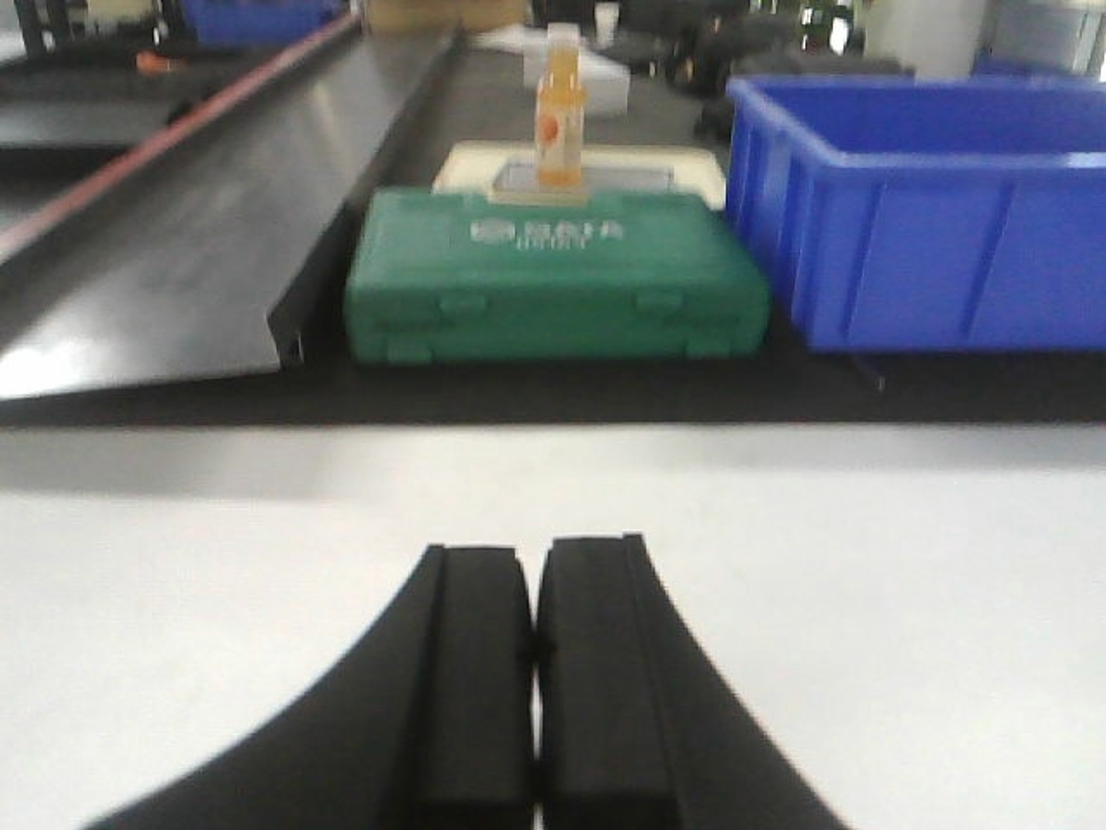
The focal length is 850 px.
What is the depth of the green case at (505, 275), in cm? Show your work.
Actual size ≈ 32.8 cm
Opposite edges: (351, 275), (761, 275)
Apparent size = 761 − 351 = 410 px
Depth = focal length × actual size ÷ apparent size = 850 × 32.8 ÷ 410 = 68.0 cm
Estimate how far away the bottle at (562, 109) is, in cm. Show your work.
Actual size ≈ 6.2 cm
Opposite edges: (536, 108), (585, 110)
Apparent size = √((585 − 536)² + (110 − 108)²) = 49 px
Depth = focal length × actual size ÷ apparent size = 850 × 6.2 ÷ 49 = 107.6 cm
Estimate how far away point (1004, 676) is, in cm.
47.7
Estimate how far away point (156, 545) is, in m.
0.558
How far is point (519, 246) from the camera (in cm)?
73.9
